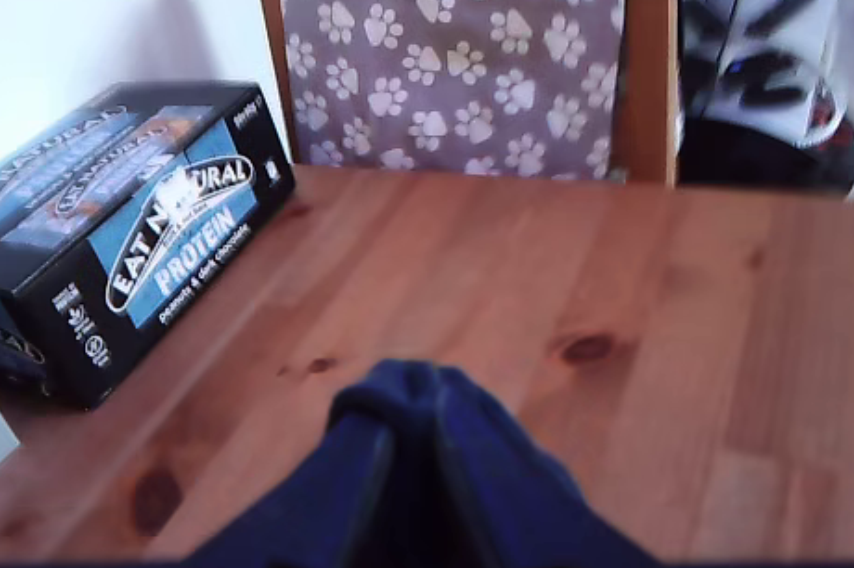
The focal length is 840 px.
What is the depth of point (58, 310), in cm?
45.6
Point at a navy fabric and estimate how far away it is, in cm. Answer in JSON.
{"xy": [504, 479], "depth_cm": 9.6}
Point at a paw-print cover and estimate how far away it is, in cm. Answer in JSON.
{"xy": [466, 23], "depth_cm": 61.0}
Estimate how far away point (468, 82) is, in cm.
63.0
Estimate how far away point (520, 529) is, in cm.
8.5
